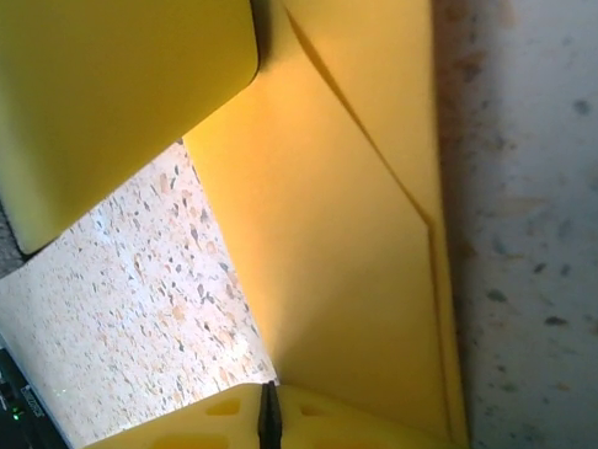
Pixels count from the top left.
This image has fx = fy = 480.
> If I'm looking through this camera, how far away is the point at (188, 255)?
10.8 cm
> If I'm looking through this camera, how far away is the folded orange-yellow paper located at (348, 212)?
6.7 cm
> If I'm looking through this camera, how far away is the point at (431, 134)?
5.5 cm
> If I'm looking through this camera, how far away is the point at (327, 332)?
7.8 cm
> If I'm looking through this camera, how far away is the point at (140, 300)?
13.9 cm
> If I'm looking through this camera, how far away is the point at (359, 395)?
7.7 cm
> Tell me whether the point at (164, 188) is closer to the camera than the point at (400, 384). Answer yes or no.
no
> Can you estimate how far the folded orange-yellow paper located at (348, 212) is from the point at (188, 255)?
5.3 cm
